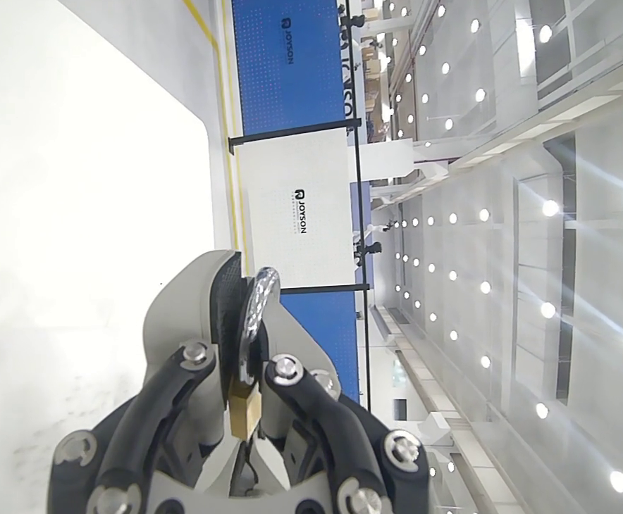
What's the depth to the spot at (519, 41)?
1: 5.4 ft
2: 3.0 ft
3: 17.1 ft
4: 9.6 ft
3
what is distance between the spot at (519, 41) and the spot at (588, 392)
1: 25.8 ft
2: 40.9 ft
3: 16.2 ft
3
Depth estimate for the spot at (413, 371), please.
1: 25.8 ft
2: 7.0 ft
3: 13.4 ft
1
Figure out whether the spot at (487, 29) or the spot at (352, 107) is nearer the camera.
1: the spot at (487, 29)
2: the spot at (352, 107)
2
